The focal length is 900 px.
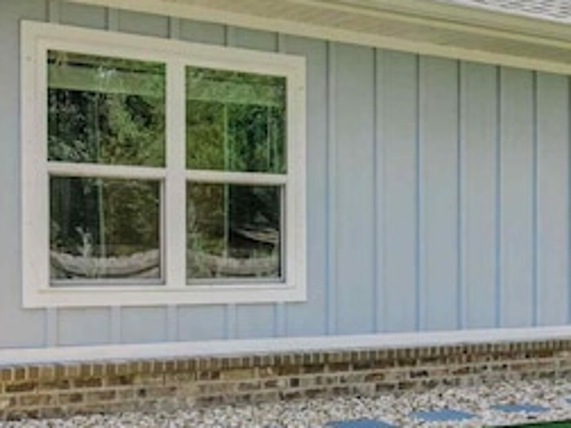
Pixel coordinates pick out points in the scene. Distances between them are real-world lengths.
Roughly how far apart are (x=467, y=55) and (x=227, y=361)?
3.11 m

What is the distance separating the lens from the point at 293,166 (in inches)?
253

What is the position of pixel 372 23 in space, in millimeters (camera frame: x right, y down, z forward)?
(631, -1356, 6520)

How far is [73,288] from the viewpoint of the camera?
222 inches

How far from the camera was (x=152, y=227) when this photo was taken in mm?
5976

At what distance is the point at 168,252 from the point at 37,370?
114 cm

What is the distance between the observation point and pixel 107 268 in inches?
230

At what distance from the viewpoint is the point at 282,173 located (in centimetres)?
641

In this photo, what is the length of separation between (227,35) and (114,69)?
84 cm

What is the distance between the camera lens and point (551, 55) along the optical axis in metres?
7.33

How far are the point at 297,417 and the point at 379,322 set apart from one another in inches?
51.1

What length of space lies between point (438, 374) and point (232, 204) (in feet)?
6.87

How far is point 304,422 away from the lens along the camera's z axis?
554cm

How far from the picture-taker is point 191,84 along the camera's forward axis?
609cm

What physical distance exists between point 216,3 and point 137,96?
81 cm

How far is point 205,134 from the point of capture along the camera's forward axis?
615 cm

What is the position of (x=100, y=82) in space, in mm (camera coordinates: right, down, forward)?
(-1168, -826, 5821)

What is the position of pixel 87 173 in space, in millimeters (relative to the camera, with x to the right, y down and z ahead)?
(-1250, -250, 5758)
